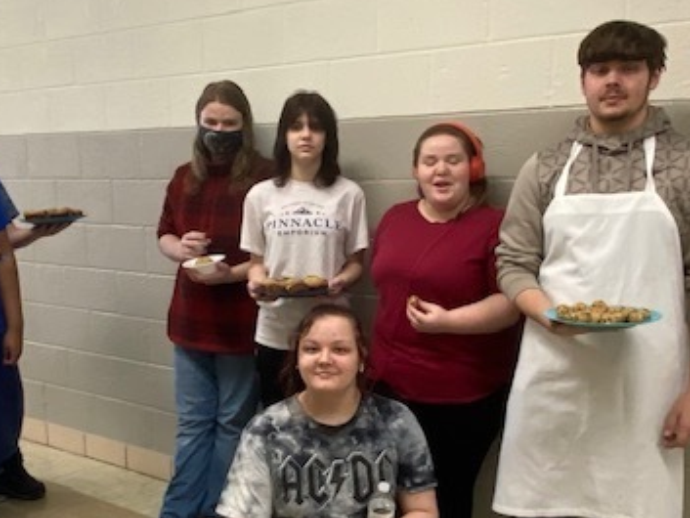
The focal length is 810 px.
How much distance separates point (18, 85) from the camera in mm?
3551

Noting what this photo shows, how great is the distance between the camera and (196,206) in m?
2.64

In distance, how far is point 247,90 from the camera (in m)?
2.83

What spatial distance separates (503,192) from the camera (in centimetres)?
229

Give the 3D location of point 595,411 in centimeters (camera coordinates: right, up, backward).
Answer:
(56, -34, -180)

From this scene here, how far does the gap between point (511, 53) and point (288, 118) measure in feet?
2.11

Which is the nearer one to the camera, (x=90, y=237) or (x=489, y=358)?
(x=489, y=358)

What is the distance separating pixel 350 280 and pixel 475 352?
0.48m

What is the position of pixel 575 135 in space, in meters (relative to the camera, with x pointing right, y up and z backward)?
(0.52, 0.28, -1.89)

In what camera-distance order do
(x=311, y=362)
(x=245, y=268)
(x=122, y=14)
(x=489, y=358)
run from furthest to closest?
(x=122, y=14) > (x=245, y=268) > (x=489, y=358) > (x=311, y=362)

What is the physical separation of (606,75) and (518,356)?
68 centimetres

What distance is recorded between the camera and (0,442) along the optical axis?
2570 mm

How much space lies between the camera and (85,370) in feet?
11.4

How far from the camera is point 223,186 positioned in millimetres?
2617

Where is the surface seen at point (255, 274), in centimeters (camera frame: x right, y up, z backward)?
(-26, -5, -236)

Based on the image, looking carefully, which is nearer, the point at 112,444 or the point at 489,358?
the point at 489,358

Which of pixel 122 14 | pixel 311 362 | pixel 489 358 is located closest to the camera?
pixel 311 362

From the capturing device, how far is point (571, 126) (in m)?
2.17

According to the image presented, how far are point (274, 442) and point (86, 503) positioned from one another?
5.29 feet

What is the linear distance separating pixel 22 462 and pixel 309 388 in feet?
6.58

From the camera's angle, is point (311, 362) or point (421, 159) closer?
point (311, 362)

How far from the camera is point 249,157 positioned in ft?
8.46

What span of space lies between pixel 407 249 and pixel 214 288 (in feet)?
2.59
